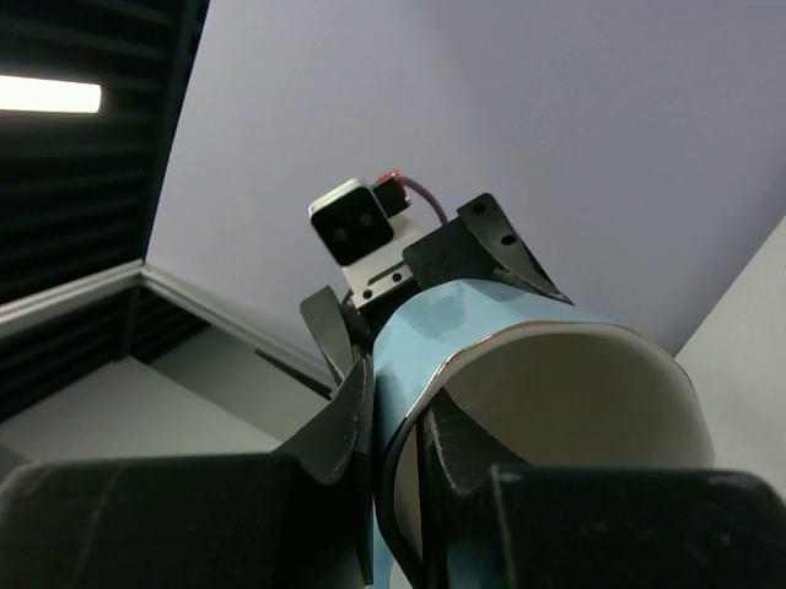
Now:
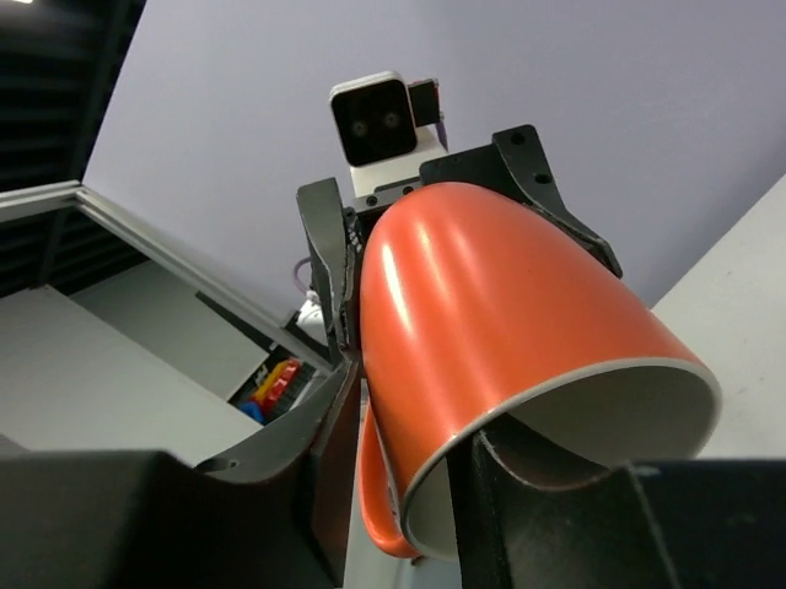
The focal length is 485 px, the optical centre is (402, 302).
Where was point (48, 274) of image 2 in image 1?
[129, 346]
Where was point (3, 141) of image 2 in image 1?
[83, 232]
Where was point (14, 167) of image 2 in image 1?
[94, 253]
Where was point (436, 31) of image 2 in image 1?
[449, 75]
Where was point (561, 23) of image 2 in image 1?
[570, 48]
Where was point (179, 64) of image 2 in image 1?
[220, 144]
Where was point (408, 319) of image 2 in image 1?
moved
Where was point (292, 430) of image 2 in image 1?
on the gripper
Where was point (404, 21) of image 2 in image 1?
[418, 72]
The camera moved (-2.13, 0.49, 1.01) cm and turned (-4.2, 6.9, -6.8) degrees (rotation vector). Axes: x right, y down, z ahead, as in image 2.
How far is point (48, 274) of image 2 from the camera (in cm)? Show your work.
Match in image 1: (129, 346)
Lens distortion: small
Without the rotation = (129, 346) rotated by (4.2, -6.9, 6.8) degrees = (45, 274)
Parallax in x = 45 - 48 = -3 px, too small to triangulate
Depth by eye ≈ 355.3 cm
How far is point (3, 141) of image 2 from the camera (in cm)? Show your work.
Match in image 1: (83, 232)
Lens distortion: small
Without the rotation = (83, 232) rotated by (4.2, -6.9, 6.8) degrees = (-1, 141)
Parallax in x = -1 - 3 = -4 px, too small to triangulate
Depth by eye ≈ 283.7 cm
